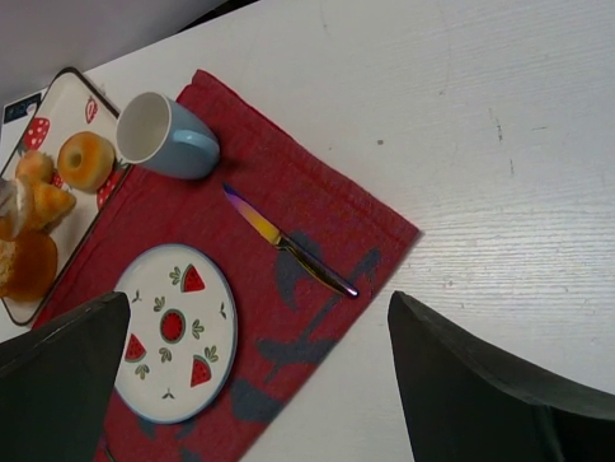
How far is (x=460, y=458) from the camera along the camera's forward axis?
0.320 feet

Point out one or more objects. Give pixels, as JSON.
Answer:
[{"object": "ring doughnut", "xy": [85, 161]}]

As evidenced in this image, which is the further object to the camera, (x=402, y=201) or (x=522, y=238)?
(x=402, y=201)

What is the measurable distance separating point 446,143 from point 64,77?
0.628 meters

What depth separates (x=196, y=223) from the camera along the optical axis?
0.590 m

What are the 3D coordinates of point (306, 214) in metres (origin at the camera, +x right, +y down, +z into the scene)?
(-0.001, -0.017, 0.523)

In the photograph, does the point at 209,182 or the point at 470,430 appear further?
the point at 209,182

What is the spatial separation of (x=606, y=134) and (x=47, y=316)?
706mm

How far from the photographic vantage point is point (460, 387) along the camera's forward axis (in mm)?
98

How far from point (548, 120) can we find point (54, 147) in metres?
0.696

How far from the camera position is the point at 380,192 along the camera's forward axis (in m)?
0.499

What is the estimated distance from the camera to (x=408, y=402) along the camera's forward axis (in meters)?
0.133

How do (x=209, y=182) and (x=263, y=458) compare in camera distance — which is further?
(x=209, y=182)

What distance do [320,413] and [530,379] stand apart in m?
0.425

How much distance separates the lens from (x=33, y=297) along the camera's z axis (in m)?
0.706

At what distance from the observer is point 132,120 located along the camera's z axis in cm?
54.8

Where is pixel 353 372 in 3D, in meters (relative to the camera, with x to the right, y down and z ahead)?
(0.044, 0.135, 0.476)

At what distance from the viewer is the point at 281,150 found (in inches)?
21.65
